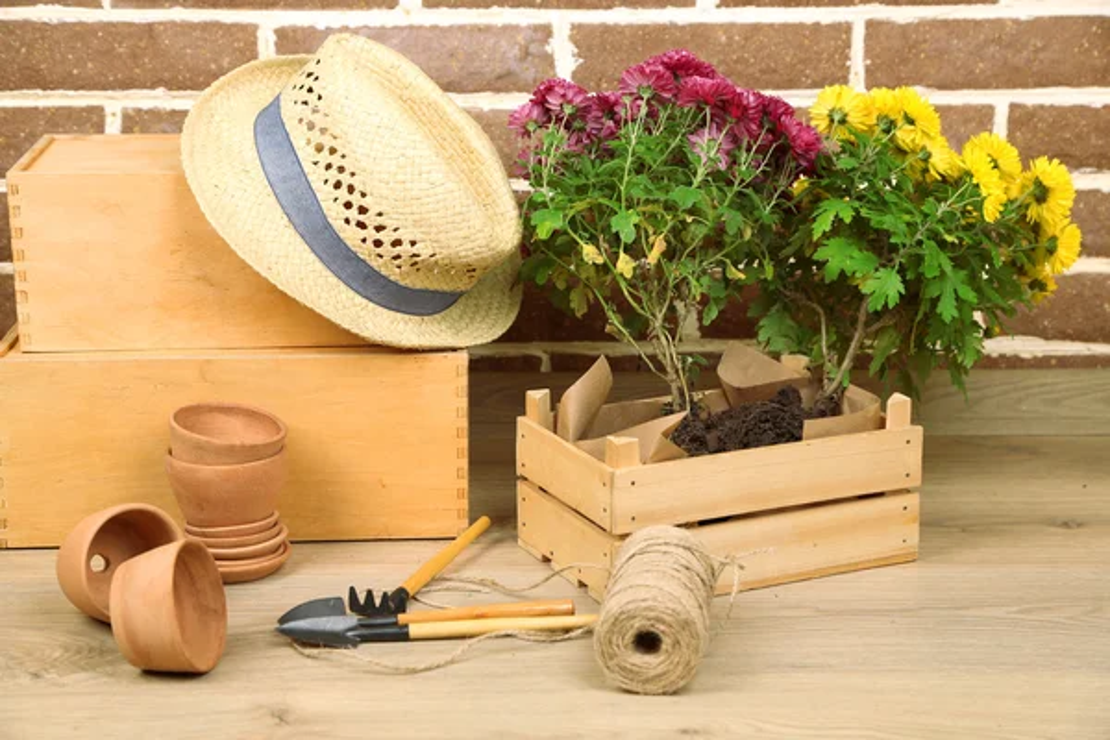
### Give me the width of the small clay pot at (171, 609), please. Use a full sentence.
For the small clay pot at (171, 609), the width is 0.08 meters.

### Determine the physical width of the ball of twine. Use a full sentence.
The estimated width of the ball of twine is 0.07 meters.

### Find the depth of the kraft paper liner at (733, 367). Use a full sentence.
The kraft paper liner at (733, 367) appears at a camera distance of 1.71 meters.

### What's the spatial distance between the straw hat at (359, 195) and the wooden box at (724, 498)? Use a full sentence.
The actual distance between the straw hat at (359, 195) and the wooden box at (724, 498) is close to 0.33 meters.

### How far does the ball of twine extend at its longest? Use a full sentence.
Measured along its longest side, the ball of twine is about 0.10 meters.

